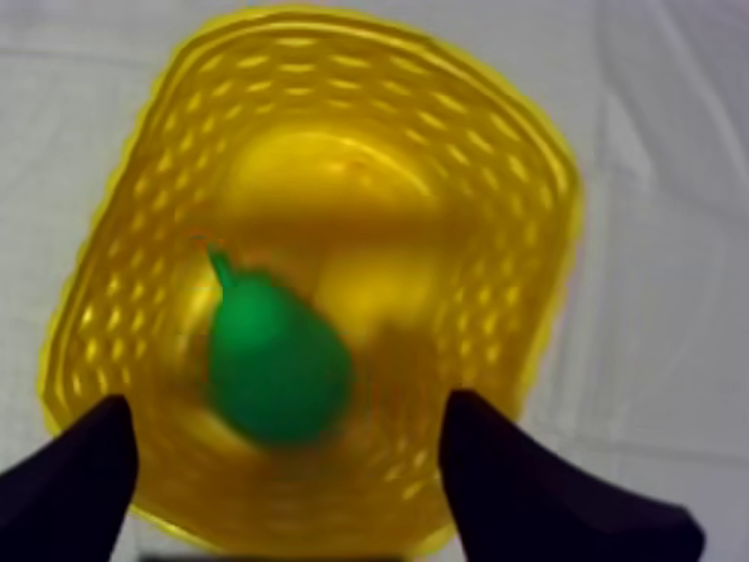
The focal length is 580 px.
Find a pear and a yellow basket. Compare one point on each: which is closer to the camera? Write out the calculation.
Pear: at (278, 362), depth ≈ 27.0 cm
Yellow basket: at (338, 148), depth ≈ 31.1 cm
Compare the depths: 27.0 < 31.1
Closer to the camera: pear
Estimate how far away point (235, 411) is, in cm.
27.0
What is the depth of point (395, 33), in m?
0.216
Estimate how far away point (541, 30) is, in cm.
32.8
